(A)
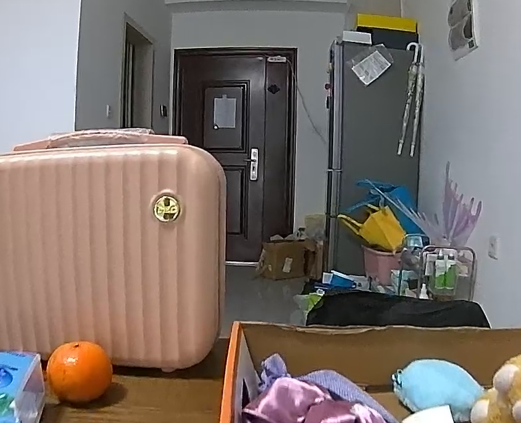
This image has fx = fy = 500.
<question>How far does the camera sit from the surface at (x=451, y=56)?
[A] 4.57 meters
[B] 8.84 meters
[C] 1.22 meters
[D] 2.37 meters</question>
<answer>D</answer>
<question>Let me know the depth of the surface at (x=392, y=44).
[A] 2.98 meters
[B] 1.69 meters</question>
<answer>A</answer>
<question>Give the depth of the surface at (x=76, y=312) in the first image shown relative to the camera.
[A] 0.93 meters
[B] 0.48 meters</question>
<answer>B</answer>
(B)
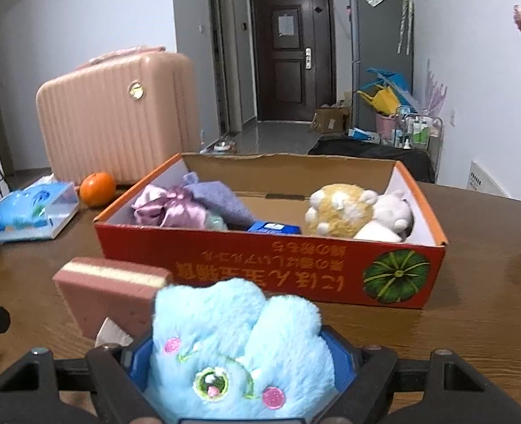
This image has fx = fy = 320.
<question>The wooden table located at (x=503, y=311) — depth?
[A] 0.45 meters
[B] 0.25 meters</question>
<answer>B</answer>
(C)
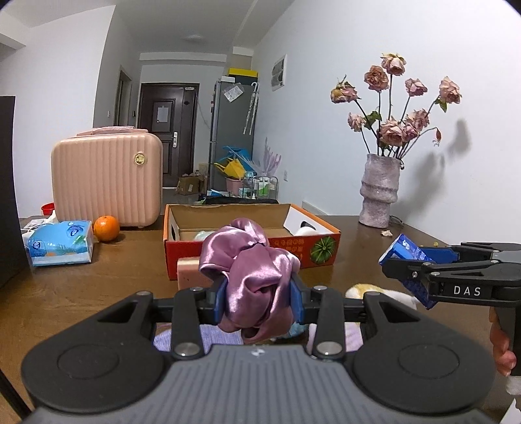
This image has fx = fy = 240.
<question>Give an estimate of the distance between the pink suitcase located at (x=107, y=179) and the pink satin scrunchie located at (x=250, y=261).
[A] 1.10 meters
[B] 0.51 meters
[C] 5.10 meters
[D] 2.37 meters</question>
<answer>B</answer>
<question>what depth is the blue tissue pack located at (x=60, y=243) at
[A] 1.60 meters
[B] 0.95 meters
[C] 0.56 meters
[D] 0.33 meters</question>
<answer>D</answer>
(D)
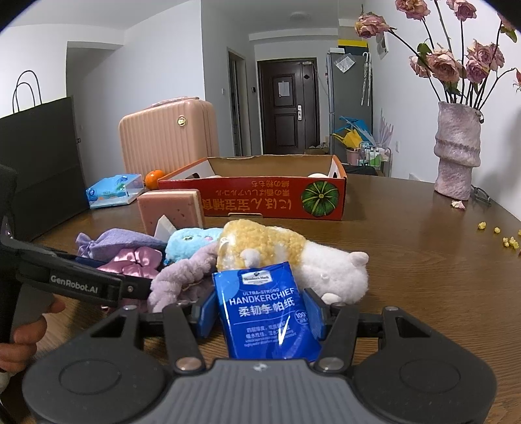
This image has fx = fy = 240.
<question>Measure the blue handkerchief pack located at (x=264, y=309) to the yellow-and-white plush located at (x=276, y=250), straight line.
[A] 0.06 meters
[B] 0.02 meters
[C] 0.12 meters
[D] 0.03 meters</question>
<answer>A</answer>
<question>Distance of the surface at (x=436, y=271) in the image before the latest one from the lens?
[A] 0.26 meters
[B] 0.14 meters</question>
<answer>B</answer>
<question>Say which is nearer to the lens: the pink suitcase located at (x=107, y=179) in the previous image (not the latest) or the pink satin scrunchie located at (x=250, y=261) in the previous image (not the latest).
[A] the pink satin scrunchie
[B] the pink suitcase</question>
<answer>A</answer>
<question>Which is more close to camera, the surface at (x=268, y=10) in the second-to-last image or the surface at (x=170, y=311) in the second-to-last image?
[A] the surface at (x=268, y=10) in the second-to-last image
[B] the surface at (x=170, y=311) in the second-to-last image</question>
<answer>B</answer>
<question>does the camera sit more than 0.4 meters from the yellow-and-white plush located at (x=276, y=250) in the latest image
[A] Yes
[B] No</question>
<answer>B</answer>
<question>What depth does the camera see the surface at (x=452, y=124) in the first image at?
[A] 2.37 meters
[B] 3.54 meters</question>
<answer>A</answer>
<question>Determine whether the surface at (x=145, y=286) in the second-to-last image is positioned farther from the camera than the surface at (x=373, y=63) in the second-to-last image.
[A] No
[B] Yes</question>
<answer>A</answer>
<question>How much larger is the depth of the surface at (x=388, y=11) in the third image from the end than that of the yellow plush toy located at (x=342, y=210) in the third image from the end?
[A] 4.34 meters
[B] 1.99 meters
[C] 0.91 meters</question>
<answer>B</answer>
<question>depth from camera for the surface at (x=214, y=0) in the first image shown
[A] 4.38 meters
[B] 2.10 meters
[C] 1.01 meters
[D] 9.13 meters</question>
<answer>A</answer>
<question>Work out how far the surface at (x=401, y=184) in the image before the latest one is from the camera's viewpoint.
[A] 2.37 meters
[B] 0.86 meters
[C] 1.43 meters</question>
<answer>B</answer>
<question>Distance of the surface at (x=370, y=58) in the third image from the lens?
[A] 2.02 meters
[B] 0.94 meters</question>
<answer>B</answer>
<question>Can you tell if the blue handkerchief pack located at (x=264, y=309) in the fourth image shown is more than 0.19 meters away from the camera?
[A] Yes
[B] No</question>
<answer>B</answer>
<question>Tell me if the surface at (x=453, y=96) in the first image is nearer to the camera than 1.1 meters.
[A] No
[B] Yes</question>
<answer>A</answer>
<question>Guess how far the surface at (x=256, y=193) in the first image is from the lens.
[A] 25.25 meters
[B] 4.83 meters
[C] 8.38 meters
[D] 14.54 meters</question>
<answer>B</answer>
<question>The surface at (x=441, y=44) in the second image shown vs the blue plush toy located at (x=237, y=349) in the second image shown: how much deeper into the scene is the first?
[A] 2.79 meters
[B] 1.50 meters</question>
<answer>B</answer>
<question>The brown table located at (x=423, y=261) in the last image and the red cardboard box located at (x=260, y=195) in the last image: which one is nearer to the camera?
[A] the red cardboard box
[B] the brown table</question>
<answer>B</answer>
